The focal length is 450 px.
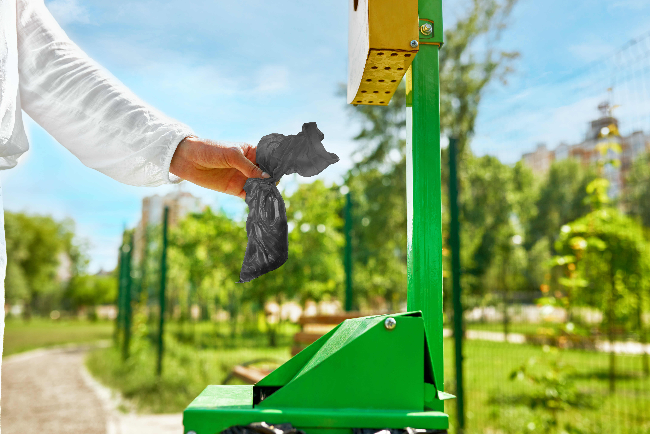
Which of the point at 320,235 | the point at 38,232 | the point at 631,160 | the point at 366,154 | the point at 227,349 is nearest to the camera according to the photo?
the point at 631,160

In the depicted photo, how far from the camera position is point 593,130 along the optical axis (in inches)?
128

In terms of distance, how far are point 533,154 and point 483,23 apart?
8.57 m

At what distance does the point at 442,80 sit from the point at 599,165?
8.32 metres

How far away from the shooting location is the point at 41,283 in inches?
957

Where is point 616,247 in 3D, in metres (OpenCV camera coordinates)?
(2.51, 0.26, 3.85)

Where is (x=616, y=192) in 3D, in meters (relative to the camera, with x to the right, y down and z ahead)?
(2.04, -0.17, 3.12)

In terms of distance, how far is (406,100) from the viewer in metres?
1.12

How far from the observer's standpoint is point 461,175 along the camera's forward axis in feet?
29.3

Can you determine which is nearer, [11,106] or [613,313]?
[11,106]

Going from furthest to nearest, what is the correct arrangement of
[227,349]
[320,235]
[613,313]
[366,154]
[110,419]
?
1. [366,154]
2. [320,235]
3. [227,349]
4. [110,419]
5. [613,313]

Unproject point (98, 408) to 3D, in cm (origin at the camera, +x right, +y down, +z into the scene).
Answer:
(-255, 217, 504)

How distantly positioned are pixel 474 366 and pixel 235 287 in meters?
3.69

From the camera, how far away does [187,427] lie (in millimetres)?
681

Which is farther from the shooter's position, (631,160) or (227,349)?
(227,349)

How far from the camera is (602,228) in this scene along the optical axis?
131 inches

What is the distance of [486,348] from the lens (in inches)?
165

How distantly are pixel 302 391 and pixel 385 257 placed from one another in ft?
14.3

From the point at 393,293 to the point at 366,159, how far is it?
658 cm

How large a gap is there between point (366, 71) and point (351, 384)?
2.28 ft

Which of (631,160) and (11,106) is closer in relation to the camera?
(11,106)

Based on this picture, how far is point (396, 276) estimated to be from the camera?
5.00 m

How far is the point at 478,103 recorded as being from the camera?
364 inches
